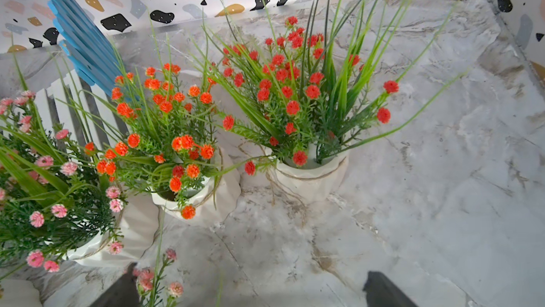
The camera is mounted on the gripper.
<question>What left/right and up/down correction puts the orange-red plant at pixel (297, 101) dead ahead of the jaws? Use a full sentence.</question>
<answer>To line the gripper up with the orange-red plant at pixel (297, 101), it should move 3 cm to the right and 3 cm up.</answer>
<question>If the gripper moves 22 cm in the direction it points, is it still short of the orange-red plant at pixel (297, 101), or not?</question>
<answer>No.</answer>
